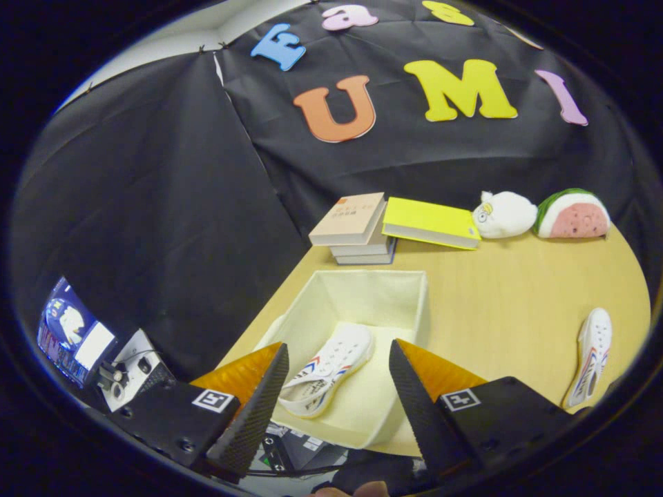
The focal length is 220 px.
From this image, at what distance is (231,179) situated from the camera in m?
0.864

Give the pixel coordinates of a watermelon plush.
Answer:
(573, 214)

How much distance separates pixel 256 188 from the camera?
0.965 metres

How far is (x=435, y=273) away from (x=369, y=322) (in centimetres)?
22.6

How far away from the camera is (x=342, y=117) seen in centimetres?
73.4

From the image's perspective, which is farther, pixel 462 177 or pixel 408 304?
pixel 462 177

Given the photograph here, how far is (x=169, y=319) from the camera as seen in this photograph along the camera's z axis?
0.672 meters

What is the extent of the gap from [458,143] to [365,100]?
1.286ft

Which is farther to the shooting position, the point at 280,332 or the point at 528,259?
the point at 528,259

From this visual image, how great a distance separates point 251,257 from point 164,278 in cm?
42.0

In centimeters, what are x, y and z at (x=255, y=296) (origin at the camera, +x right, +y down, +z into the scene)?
(-35.6, 25.5, 97.9)

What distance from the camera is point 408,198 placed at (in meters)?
0.834

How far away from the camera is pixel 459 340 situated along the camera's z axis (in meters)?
0.329

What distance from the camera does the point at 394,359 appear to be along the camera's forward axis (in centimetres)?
13.0

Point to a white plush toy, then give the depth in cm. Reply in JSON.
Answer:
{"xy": [503, 214], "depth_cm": 46.2}

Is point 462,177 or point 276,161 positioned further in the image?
point 276,161

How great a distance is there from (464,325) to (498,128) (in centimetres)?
76.0

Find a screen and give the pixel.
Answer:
(79, 339)

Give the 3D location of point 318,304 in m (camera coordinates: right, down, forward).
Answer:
(-0.024, 0.114, 0.389)

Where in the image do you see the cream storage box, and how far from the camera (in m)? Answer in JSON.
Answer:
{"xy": [406, 290], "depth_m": 0.330}

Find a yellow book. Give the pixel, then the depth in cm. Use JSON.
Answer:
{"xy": [431, 222], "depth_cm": 53.3}

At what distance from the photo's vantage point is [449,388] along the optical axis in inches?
2.87
